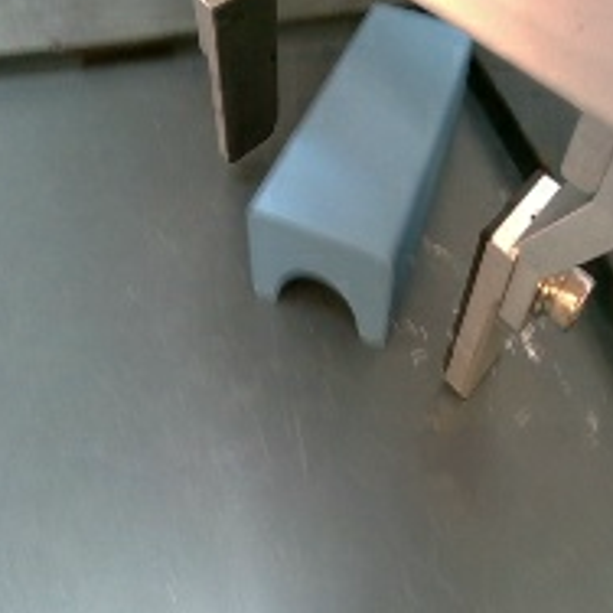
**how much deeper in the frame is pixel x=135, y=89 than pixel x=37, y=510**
9.2 cm farther.

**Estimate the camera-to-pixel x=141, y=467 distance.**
Its depth is about 11.7 cm.

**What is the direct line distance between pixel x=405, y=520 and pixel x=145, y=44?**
Roughly 17.6 cm in a straight line.

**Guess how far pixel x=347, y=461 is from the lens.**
It's about 11.8 cm away.

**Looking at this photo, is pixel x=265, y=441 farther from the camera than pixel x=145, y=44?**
no

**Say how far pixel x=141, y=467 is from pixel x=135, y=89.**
Approximately 13.0 cm.

